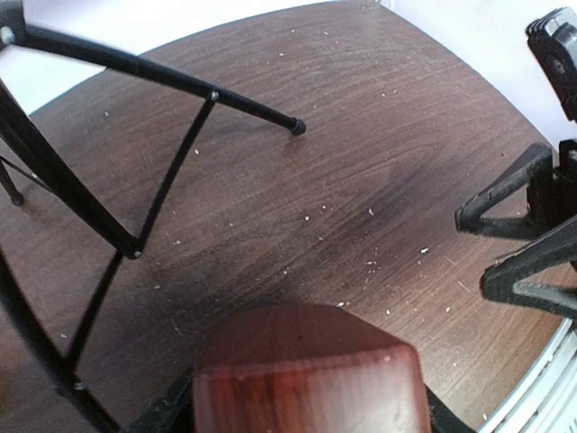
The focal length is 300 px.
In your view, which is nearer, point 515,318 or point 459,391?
point 459,391

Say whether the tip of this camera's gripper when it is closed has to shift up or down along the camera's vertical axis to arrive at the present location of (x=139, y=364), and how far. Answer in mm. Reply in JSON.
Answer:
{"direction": "down", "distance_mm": 73}

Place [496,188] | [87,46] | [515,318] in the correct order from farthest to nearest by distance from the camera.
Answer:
1. [515,318]
2. [496,188]
3. [87,46]

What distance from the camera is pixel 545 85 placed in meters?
0.391

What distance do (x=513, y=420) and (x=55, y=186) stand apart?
0.438 metres

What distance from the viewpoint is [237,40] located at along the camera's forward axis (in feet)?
1.468

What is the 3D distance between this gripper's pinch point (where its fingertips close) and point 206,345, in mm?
177

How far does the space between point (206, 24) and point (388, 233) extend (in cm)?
50.3

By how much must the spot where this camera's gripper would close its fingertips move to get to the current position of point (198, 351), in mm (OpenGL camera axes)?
(-86, -56, -146)

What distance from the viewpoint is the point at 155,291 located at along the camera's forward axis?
0.857ft

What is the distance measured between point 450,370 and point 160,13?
26.10 inches

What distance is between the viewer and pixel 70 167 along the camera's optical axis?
32.1 cm

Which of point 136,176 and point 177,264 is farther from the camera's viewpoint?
point 136,176

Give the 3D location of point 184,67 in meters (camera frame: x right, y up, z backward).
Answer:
(-0.175, 0.247, -0.410)

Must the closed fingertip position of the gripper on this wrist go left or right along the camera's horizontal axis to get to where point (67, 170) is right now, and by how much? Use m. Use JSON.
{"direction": "left", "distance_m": 0.145}

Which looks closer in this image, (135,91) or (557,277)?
(557,277)

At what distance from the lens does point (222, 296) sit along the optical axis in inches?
10.39

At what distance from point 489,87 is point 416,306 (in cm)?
44.3

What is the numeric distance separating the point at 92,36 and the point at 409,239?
1.896 ft

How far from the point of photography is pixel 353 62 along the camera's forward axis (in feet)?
1.403

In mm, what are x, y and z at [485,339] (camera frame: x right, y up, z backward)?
(191, -115, -251)

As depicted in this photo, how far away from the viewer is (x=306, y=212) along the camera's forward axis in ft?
1.001

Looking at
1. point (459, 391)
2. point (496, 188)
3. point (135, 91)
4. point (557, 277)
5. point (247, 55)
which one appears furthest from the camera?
point (247, 55)

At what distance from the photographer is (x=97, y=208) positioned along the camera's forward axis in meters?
0.192

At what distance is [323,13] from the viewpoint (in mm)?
507

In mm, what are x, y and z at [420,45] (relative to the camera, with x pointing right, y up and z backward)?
(236, 342, -476)

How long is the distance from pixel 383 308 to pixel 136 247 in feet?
0.761
